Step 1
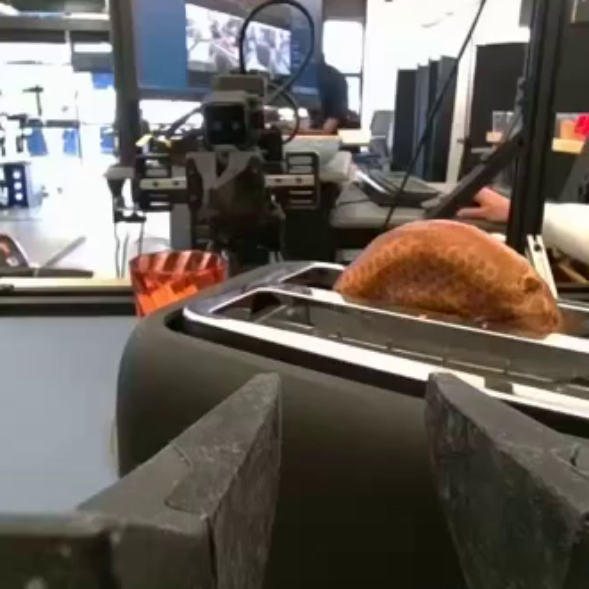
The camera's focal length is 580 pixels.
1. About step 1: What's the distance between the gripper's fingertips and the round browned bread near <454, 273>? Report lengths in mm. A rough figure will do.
Approx. 120 mm.
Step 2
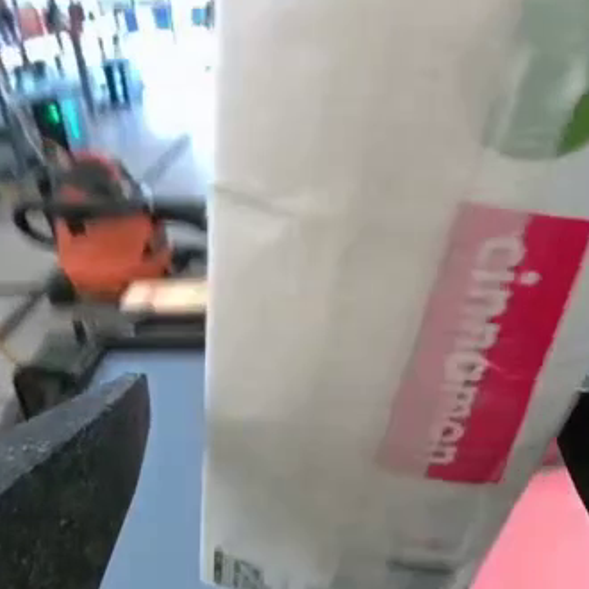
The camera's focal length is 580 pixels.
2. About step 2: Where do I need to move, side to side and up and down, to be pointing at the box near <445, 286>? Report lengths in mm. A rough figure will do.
Right by 8 mm, then up by 32 mm.
